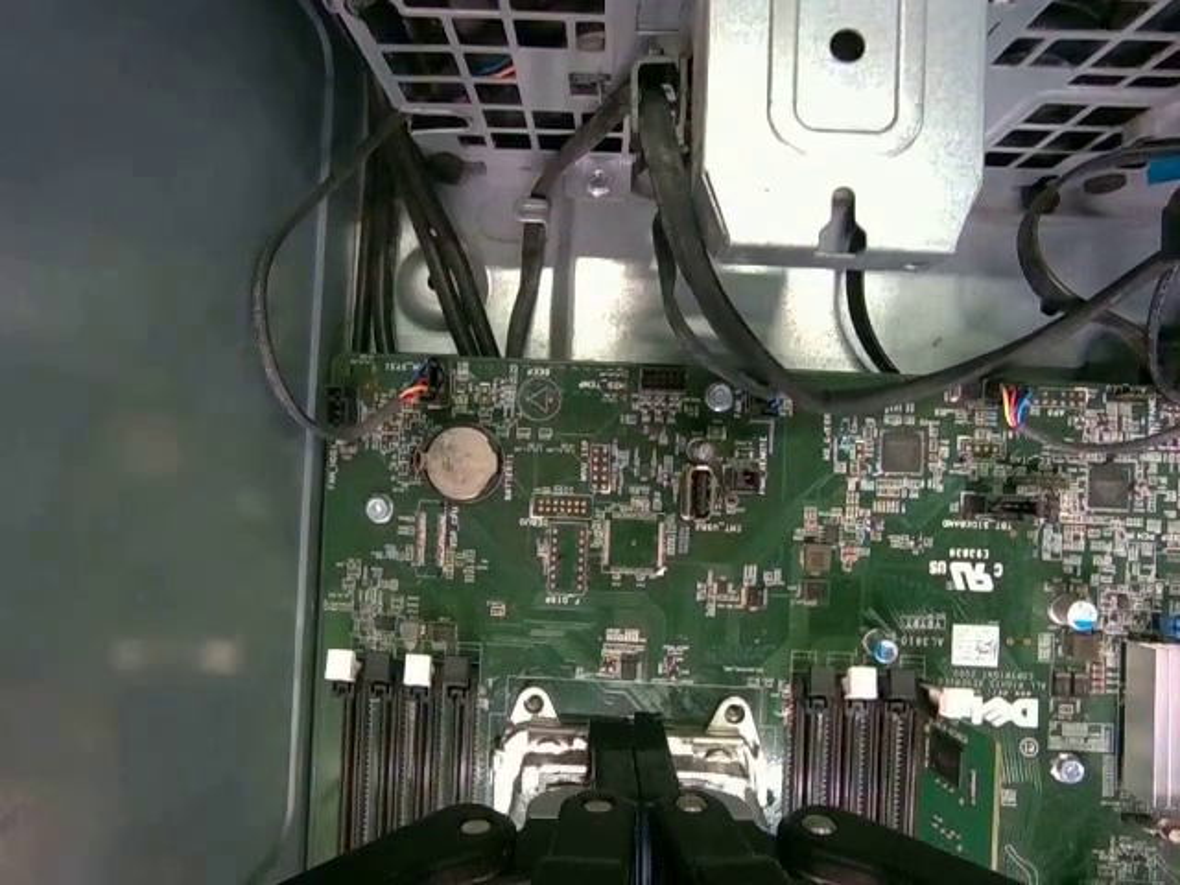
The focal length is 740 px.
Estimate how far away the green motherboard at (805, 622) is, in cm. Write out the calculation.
True size ≈ 23.6 cm
Endpoints: (319, 608), (1161, 633)
Size in the image = √((1161 − 319)² + (633 − 608)²) = 842 px
Depth = focal length × true size ÷ size in the image = 740 × 23.6 ÷ 842 = 20.7 cm
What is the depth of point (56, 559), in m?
0.110
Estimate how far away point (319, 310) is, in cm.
20.4
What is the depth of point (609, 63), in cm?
16.7
